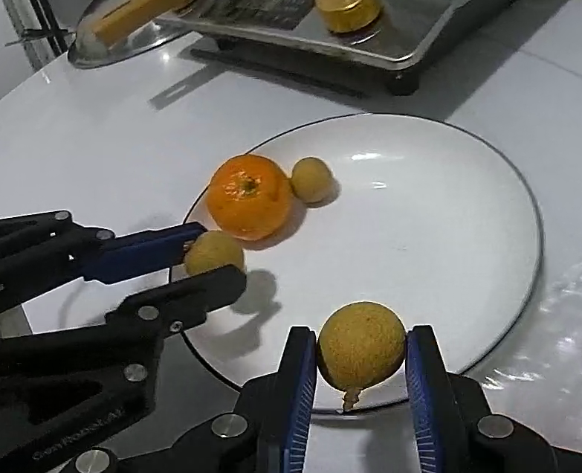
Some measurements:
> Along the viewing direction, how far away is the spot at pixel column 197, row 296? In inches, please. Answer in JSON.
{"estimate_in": 6.9}
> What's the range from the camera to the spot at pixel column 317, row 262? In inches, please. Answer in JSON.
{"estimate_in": 9.1}
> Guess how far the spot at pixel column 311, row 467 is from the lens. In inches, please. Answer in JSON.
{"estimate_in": 6.7}
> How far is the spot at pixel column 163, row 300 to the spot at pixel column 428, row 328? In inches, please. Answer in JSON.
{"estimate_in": 3.9}
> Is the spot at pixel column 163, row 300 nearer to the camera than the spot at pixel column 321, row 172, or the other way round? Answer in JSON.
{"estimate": "spot at pixel column 163, row 300"}
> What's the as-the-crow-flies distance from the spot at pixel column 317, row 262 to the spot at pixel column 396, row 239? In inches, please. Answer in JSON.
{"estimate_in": 1.7}
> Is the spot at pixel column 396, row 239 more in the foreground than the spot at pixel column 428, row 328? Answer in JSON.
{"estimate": false}
